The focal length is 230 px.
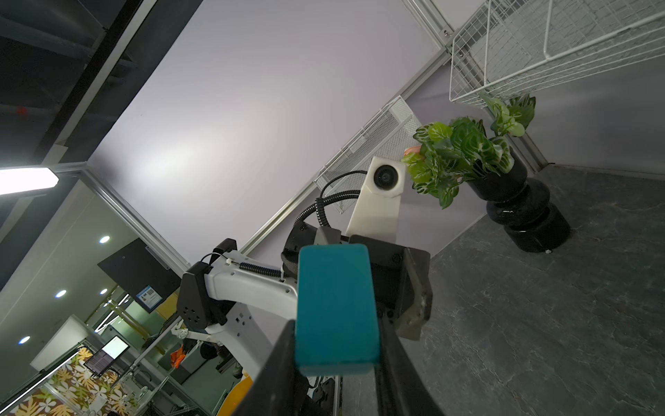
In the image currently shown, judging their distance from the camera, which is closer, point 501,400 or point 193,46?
point 501,400

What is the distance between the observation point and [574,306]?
1.110 ft

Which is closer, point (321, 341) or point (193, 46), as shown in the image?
point (321, 341)

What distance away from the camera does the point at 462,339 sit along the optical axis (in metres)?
0.431

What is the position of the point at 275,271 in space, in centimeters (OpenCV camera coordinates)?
(-8.3, 9.1, 32.9)

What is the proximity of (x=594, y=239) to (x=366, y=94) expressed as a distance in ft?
1.780

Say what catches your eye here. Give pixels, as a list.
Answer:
- small blue placard (150,296)
- matt teal slab (336,309)

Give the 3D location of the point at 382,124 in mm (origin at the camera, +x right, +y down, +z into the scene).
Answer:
(132, -194, 628)

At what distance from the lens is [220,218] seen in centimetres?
77.0

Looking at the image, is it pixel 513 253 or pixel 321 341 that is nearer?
pixel 321 341

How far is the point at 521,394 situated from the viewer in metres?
0.311

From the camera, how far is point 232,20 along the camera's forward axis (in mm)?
625

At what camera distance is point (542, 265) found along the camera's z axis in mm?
416

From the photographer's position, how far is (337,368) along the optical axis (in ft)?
0.271

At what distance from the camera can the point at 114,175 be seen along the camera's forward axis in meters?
0.782

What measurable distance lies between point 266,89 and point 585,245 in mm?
762

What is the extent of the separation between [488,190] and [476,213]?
10.42 inches

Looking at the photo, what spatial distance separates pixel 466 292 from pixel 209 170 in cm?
76.7
